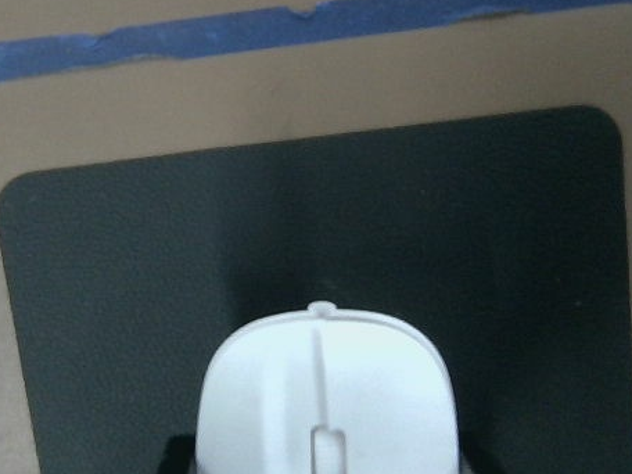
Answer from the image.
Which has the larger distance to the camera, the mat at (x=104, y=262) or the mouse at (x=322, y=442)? The mat
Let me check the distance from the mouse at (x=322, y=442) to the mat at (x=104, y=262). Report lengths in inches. 3.1in
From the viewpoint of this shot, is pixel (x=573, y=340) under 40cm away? Yes
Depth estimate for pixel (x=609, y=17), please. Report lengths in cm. 17.5cm
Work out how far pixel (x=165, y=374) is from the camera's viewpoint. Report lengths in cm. 17.6cm
